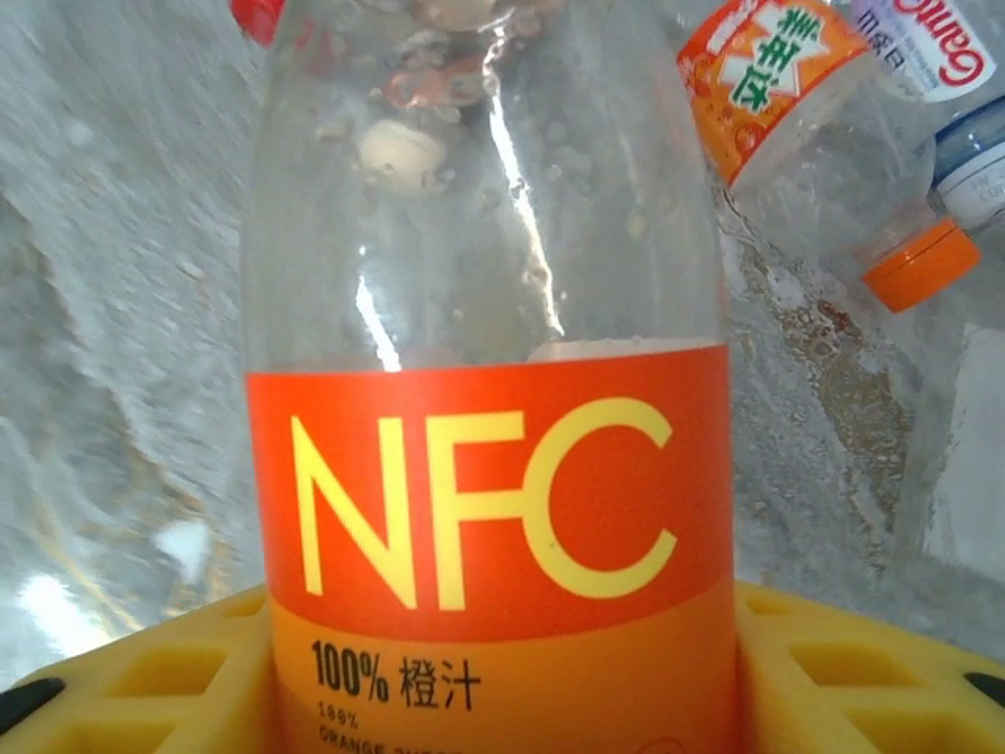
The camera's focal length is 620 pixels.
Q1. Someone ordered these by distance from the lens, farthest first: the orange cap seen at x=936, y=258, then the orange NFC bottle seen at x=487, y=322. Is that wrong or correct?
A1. Correct

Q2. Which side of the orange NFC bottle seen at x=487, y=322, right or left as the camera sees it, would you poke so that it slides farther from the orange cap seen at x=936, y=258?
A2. Right

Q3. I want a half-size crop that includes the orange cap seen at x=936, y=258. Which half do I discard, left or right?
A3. Left

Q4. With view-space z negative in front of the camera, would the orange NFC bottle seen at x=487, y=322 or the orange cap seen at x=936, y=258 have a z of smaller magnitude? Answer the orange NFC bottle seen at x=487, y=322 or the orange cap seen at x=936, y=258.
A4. The orange NFC bottle

